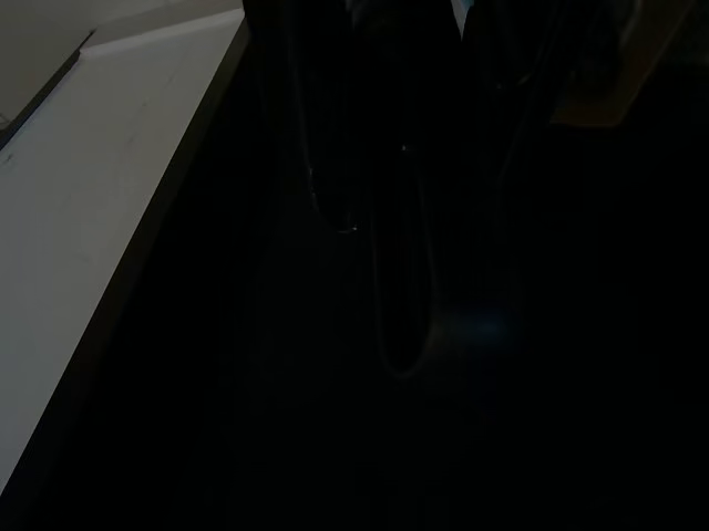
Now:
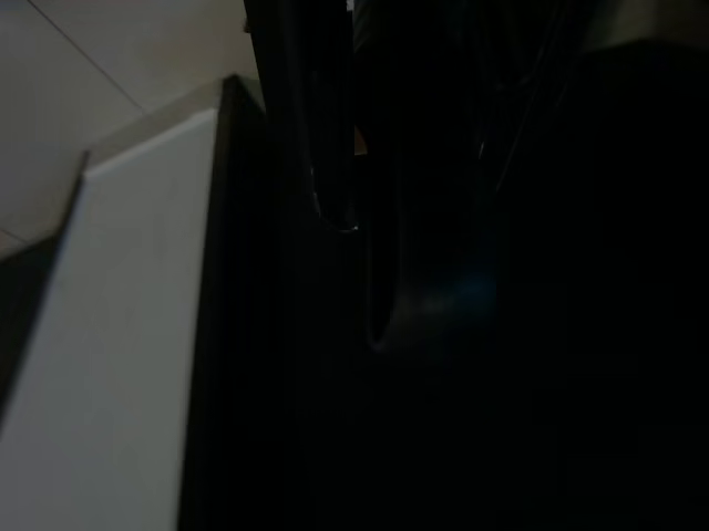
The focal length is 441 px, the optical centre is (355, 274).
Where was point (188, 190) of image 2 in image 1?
[191, 94]
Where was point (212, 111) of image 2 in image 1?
[241, 12]
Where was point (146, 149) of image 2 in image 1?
[156, 40]
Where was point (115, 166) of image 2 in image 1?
[117, 51]
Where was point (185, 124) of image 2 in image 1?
[207, 21]
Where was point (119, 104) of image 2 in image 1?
out of view
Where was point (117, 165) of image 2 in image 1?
[119, 50]
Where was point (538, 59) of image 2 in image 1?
on the gripper
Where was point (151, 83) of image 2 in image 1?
out of view
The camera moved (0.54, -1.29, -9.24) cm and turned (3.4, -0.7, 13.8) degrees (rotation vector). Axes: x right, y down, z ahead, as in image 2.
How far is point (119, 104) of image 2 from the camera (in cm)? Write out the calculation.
Match in image 1: out of view, so can't triangulate
Depth by eye ≈ 78.2 cm
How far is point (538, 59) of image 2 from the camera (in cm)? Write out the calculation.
Match in image 1: it moves with the camera, so can't triangulate
Depth by eye ≈ 7.0 cm
